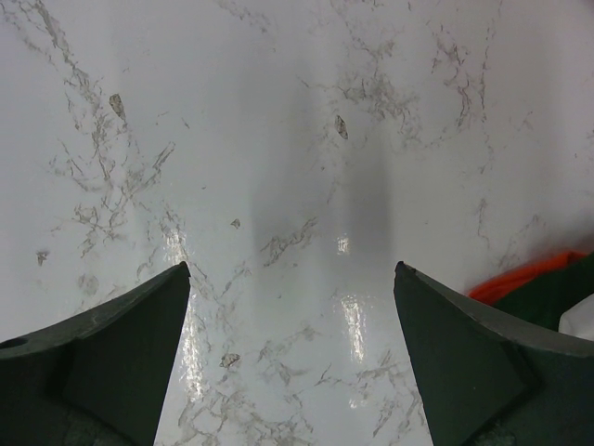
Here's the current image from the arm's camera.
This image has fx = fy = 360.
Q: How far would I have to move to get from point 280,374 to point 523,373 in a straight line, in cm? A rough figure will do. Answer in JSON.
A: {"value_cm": 17}
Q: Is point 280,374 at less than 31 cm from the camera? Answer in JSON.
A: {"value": true}
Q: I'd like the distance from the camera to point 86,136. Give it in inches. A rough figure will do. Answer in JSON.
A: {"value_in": 8}
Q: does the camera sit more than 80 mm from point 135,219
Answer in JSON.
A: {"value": true}
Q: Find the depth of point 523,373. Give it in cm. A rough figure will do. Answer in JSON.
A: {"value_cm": 7}
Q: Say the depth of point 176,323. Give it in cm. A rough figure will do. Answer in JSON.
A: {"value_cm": 13}
